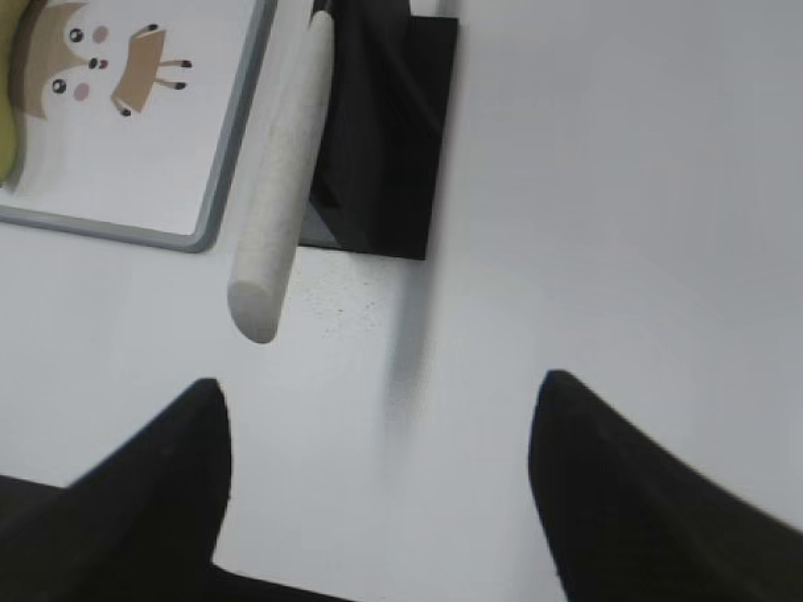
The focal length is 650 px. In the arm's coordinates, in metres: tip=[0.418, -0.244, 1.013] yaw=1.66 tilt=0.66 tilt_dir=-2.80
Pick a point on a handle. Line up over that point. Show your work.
Handle: pixel (270, 238)
Where the gripper would land: (457, 428)
Gap right in the image ~ -0.056 m
Gap up in the image ~ 0.067 m
Image right, in the arm's axes = (cos(yaw), sin(yaw)) = (cos(1.66), sin(1.66)) = (-0.089, 0.996)
Image up, in the arm's axes = (-sin(yaw), cos(yaw)) = (-0.996, -0.089)
Move = gap right * image right + gap up * image up = -0.056 * (-0.089, 0.996) + 0.067 * (-0.996, -0.089) = (-0.062, -0.062) m
Goal = tip + move = (0.418, -0.244) + (-0.062, -0.062) = (0.356, -0.306) m
Length of the move = sqrt((-0.062)**2 + (-0.062)**2) = 0.088 m
Lined up before moving (within 0.02 m)? 0.088 >= 0.02, so no
